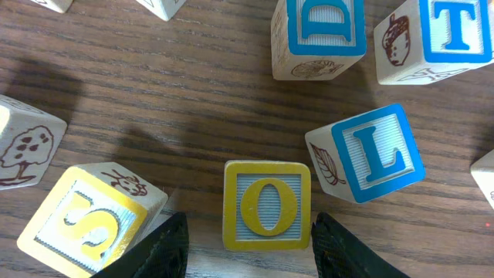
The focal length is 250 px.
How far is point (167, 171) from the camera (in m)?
0.111
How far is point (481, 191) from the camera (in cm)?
12.6
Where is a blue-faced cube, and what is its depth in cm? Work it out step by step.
Location: (363, 147)
Edge pixels: (352, 117), (379, 196)
Size in the image = √((379 − 352)² + (196 − 117)²) = 83 px
Actual size ≈ 3.0 cm
Depth = focal length × actual size / size in the image = 250 × 3.0 / 83 = 9.0 cm
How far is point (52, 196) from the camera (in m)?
0.078
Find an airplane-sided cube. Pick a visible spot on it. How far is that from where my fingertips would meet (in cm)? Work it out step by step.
Where the fingertips would meet: pixel (246, 227), depth ≈ 9.5 cm
Airplane-sided cube: pixel (266, 195), depth ≈ 8.5 cm
Ahead = object depth − fingertip depth = 8.5 − 9.5 = -1.0 cm
Right of the fingertips ≈ 0.7 cm
Down from the fingertips ≈ -1.5 cm
Distance = √(ahead² + right² + down²) = √((-1.0)² + 0.7² + (-1.5)²) = 1.9 cm
